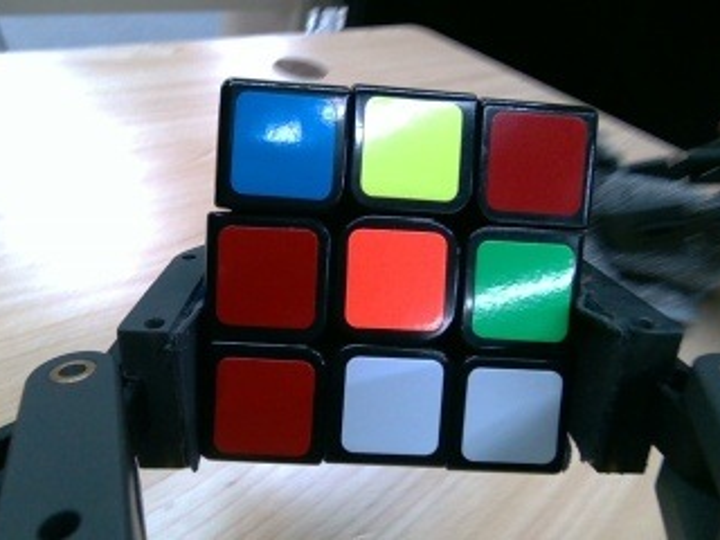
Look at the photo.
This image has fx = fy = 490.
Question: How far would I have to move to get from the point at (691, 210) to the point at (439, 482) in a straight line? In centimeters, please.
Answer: 18.8 centimeters

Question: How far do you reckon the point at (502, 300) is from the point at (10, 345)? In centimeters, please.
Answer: 17.8 centimeters

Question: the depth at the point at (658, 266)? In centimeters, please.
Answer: 27.0 centimeters

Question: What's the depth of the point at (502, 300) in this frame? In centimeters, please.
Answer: 8.4 centimeters

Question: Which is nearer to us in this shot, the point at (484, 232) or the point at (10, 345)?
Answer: the point at (484, 232)

